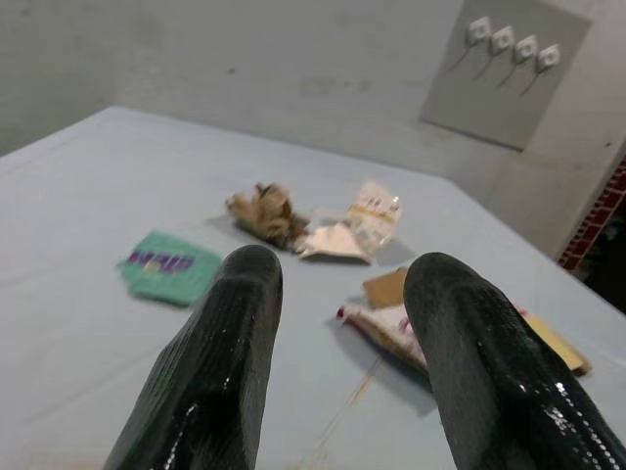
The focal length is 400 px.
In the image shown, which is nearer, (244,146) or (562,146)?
(244,146)

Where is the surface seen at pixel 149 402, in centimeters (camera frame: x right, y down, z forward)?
(-2.5, 2.5, 5.9)

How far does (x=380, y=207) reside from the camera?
466 millimetres

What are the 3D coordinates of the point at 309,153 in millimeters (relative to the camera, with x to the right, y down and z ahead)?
(-16, -178, 867)

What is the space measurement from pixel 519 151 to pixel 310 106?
21.06 inches

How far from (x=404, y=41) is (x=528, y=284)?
1.945ft

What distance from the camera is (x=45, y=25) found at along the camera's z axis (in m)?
0.835

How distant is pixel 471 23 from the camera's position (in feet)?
2.782

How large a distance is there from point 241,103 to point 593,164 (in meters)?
0.915

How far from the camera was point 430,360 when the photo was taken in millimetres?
90

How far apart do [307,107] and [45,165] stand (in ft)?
1.805

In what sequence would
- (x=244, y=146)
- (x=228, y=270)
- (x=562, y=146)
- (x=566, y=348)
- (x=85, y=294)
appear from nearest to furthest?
(x=228, y=270), (x=85, y=294), (x=566, y=348), (x=244, y=146), (x=562, y=146)

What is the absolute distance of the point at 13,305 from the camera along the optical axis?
0.258 meters

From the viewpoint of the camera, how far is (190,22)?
83.4cm

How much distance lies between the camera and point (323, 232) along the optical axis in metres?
0.464

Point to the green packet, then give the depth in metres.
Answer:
(161, 265), 0.324 metres

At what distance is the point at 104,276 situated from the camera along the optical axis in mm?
305

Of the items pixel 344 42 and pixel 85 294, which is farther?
pixel 344 42
